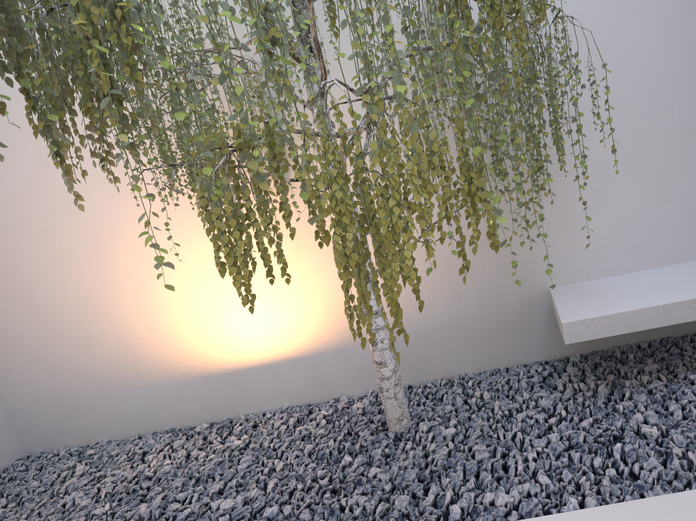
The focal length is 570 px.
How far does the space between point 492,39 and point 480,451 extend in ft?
5.13

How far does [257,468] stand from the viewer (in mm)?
2804

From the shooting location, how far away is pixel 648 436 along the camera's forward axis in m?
1.99

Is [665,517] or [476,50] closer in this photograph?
[665,517]

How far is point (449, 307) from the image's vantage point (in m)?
3.16

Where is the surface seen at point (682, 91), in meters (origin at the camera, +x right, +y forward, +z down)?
(1.65, 2.66, -0.88)

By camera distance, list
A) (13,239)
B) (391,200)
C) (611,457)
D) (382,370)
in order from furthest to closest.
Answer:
(13,239)
(382,370)
(611,457)
(391,200)

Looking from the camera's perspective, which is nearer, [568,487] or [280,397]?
[568,487]

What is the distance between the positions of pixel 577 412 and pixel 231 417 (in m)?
2.08

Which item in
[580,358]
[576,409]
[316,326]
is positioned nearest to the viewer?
[576,409]

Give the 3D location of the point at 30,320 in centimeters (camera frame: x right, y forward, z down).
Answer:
(-170, 377, 35)

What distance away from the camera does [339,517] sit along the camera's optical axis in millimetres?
2147

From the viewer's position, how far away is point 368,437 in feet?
8.98

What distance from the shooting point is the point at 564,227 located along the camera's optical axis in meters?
2.92

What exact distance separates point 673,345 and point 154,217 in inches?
114

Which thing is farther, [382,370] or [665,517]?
[382,370]

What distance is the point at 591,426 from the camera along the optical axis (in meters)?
2.21

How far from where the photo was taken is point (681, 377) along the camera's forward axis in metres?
2.36

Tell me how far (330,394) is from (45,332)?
1.61 metres

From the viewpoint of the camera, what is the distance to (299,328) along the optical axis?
340 centimetres

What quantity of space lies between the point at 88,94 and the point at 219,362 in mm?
1947

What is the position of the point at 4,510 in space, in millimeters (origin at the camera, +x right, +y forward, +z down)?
(-1548, 3169, 1193)

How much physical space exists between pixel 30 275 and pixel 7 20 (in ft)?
7.09
